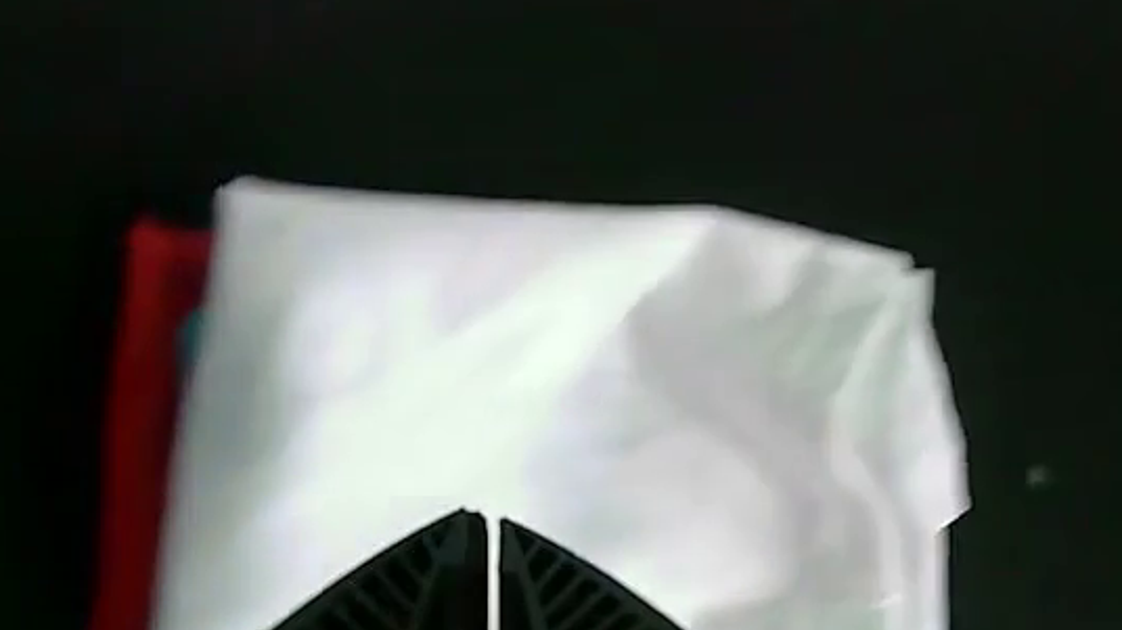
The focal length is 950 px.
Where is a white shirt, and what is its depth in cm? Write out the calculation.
Pixel: (587, 398)
Endpoints: (181, 427), (942, 547)
Apparent size = √((942 - 181)² + (547 - 427)²) = 770 px
Physical size ≈ 23.3 cm
Depth = focal length · physical size / apparent size = 950 · 23.3 / 770 = 28.7 cm
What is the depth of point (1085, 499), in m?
0.324
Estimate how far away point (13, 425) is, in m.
0.277
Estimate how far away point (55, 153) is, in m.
0.298
